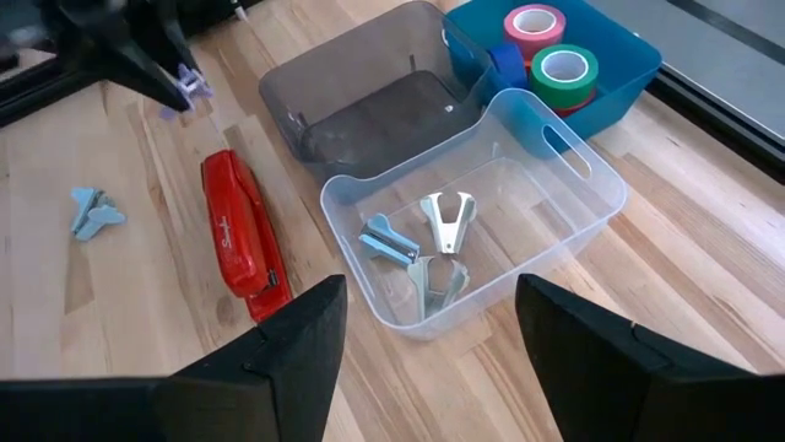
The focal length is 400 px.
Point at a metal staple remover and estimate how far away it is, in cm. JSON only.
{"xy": [385, 243], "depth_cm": 34.7}
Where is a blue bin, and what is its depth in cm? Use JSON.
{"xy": [628, 57], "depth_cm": 36.5}
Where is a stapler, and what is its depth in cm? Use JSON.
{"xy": [241, 226], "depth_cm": 34.0}
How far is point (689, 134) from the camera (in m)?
0.376
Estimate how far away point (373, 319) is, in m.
0.340
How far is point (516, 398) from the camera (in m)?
0.294
